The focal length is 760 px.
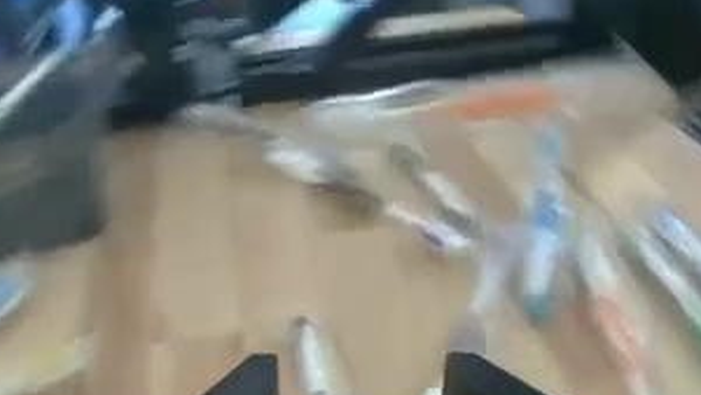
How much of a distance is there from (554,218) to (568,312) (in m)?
0.088

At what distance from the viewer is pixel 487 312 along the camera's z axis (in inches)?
14.68

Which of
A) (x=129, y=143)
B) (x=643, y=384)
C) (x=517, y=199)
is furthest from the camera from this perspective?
(x=129, y=143)

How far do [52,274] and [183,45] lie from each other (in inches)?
9.98

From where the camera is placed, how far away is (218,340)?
0.362 m

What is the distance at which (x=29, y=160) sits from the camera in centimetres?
43.1

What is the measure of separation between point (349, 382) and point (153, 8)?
0.371 m

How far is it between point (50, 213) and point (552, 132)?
34.5 centimetres

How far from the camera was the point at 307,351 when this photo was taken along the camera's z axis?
34.5 cm

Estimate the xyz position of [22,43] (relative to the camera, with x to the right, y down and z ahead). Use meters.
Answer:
(-0.822, -0.384, 1.871)

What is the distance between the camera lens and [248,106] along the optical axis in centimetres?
62.2

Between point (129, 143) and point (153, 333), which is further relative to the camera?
point (129, 143)

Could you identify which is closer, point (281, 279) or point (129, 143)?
point (281, 279)

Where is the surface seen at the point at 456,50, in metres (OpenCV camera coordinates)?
(0.088, -0.123, 0.659)

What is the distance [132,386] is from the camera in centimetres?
33.5

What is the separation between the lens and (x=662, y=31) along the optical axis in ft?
0.758

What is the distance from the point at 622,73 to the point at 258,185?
33.4 centimetres

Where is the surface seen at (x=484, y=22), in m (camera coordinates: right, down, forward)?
(0.121, -0.158, 0.713)

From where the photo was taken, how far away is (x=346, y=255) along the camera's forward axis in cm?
42.2

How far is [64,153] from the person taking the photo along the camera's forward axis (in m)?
0.432

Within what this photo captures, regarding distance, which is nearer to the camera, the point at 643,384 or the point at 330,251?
the point at 643,384

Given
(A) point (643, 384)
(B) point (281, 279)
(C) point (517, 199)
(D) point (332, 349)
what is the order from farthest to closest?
1. (C) point (517, 199)
2. (B) point (281, 279)
3. (D) point (332, 349)
4. (A) point (643, 384)

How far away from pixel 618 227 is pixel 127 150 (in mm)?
346
